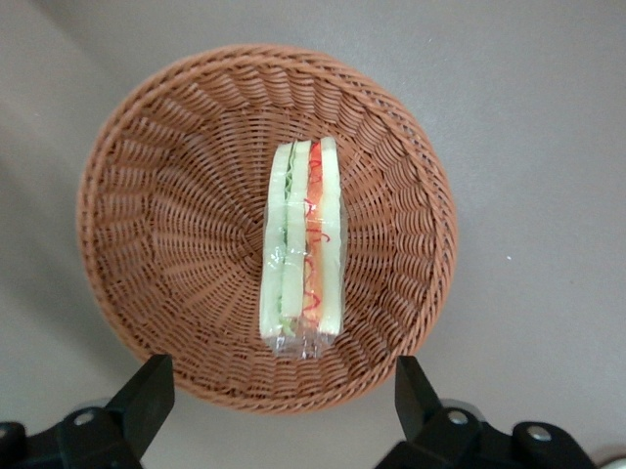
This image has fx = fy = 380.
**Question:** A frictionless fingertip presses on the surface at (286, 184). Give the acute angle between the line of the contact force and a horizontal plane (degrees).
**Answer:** 48°.

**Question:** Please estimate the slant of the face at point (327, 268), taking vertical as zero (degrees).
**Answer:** 47°.

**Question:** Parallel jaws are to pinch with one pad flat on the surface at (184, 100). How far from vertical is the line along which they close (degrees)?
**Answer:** 60°.

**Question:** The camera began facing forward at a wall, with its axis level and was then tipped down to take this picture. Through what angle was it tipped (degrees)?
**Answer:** 75°.

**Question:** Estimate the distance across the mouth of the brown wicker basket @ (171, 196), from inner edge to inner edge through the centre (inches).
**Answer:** 10.7 inches.

